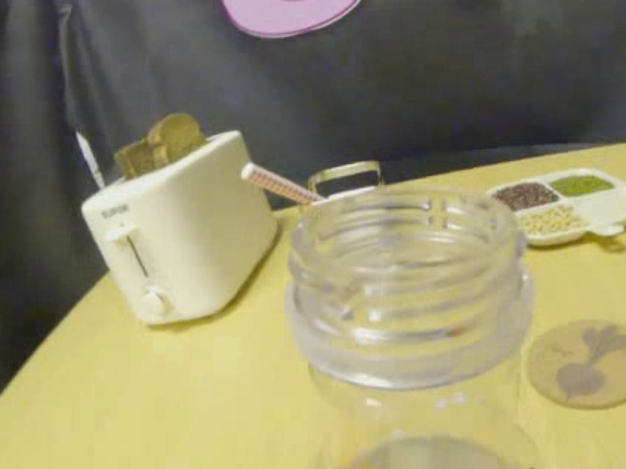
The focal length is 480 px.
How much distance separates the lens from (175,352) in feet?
1.404

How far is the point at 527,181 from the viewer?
0.518m

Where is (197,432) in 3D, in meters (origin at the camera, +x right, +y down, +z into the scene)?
(-0.091, 0.157, 0.318)

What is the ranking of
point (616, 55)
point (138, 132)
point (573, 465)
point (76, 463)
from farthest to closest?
1. point (138, 132)
2. point (616, 55)
3. point (76, 463)
4. point (573, 465)

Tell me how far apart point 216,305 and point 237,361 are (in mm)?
93

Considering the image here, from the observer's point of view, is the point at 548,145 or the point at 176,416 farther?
the point at 548,145

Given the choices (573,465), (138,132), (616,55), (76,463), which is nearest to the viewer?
(573,465)

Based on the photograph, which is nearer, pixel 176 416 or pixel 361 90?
pixel 176 416

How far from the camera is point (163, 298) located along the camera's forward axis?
0.459m

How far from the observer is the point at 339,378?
0.081 m

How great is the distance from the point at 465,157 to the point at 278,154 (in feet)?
1.085

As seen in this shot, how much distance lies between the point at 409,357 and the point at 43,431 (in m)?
0.447

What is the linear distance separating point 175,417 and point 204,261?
0.170 m

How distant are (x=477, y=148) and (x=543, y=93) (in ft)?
0.523

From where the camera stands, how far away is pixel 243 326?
435 millimetres

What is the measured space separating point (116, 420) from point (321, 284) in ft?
1.202

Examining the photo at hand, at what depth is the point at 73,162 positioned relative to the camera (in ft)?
2.937

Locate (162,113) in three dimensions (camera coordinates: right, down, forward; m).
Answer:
(-0.303, -0.271, 0.891)

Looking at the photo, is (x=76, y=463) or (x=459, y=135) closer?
(x=76, y=463)

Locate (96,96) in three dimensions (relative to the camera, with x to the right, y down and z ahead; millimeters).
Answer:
(-462, -330, 899)

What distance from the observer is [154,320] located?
1.562 feet

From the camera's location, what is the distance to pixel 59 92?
2.796 feet

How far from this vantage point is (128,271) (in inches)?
17.82
